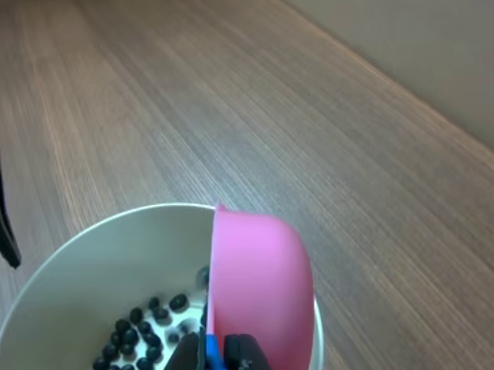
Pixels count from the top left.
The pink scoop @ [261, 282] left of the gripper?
no
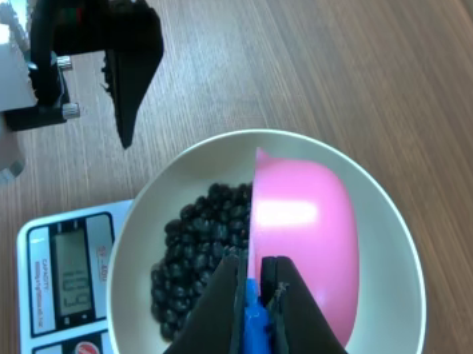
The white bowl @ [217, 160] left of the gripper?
yes
